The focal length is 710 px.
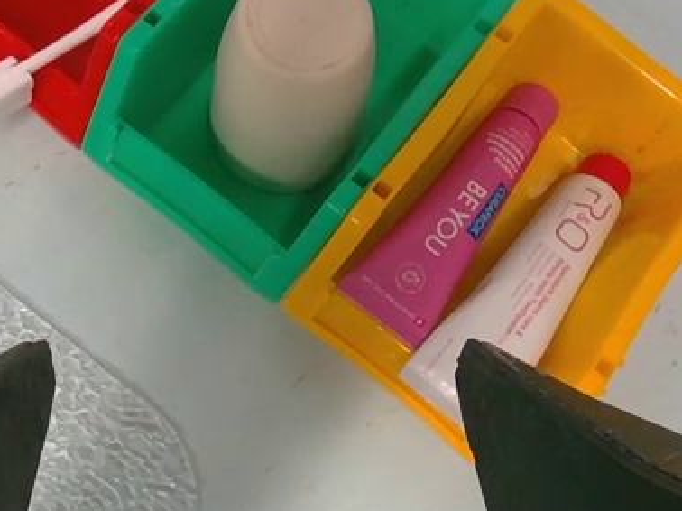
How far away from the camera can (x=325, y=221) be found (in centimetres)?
29.3

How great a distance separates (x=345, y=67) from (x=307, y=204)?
4.12 inches

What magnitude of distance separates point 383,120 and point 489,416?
26.5 cm

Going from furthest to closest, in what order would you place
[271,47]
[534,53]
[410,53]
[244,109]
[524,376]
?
1. [410,53]
2. [534,53]
3. [244,109]
4. [271,47]
5. [524,376]

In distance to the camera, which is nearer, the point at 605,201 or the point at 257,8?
the point at 257,8

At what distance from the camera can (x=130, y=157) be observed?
1.050 ft

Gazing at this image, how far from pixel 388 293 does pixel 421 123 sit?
0.074 m

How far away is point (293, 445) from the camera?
0.341 m

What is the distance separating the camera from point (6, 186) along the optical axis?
13.72 inches

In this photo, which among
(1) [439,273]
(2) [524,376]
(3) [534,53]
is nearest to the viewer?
(2) [524,376]

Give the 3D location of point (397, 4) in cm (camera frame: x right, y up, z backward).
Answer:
(2.9, 13.3, -38.3)

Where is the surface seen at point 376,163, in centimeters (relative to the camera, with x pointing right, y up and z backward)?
(1.4, 3.8, -29.4)

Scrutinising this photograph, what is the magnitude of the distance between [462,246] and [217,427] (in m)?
0.144

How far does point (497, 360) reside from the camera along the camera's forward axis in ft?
0.438

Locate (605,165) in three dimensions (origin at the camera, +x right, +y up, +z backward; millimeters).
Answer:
(128, 44, -362)

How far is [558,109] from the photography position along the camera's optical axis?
1.212 feet

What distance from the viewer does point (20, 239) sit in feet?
1.128

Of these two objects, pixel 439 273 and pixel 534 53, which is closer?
pixel 439 273

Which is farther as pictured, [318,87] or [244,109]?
[244,109]

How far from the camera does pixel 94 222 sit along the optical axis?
1.153 ft

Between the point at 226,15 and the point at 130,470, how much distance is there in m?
0.226

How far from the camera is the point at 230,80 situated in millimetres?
289
